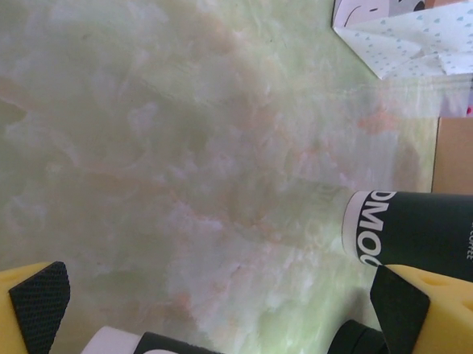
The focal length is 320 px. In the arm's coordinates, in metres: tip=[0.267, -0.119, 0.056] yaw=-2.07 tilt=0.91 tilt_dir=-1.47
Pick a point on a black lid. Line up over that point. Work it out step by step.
Black lid: pixel (355, 338)
Spot straight below the gripper: (137, 230)
Gap right in the image ~ 0.204 m
Gap up in the image ~ -0.130 m
Image right, in the arm's axes = (cos(yaw), sin(yaw)) = (cos(-2.07), sin(-2.07)) = (-0.479, -0.878)
Image up, in the arm's axes = (-sin(yaw), cos(yaw)) = (0.878, -0.479)
Move = gap right * image right + gap up * image up = 0.204 * (-0.479, -0.878) + (-0.130) * (0.878, -0.479) = (-0.212, -0.117) m
Target = tip + move = (0.267, -0.119) + (-0.212, -0.117) = (0.055, -0.236) m
Distance to move = sqrt((-0.212)**2 + (-0.117)**2) = 0.242 m
Lined up before moving (within 0.02 m)? 0.242 >= 0.02, so no
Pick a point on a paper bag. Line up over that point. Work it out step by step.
Paper bag: pixel (404, 18)
Spot straight below the gripper: (137, 230)
Gap right in the image ~ 0.160 m
Gap up in the image ~ 0.116 m
Image right, in the arm's axes = (cos(yaw), sin(yaw)) = (cos(-2.07), sin(-2.07)) = (-0.479, -0.878)
Image up, in the arm's axes = (-sin(yaw), cos(yaw)) = (0.878, -0.479)
Move = gap right * image right + gap up * image up = 0.160 * (-0.479, -0.878) + 0.116 * (0.878, -0.479) = (0.025, -0.196) m
Target = tip + move = (0.267, -0.119) + (0.025, -0.196) = (0.292, -0.315) m
Distance to move = sqrt(0.025**2 + (-0.196)**2) = 0.198 m
Lined up before moving (within 0.02 m)? 0.198 >= 0.02, so no
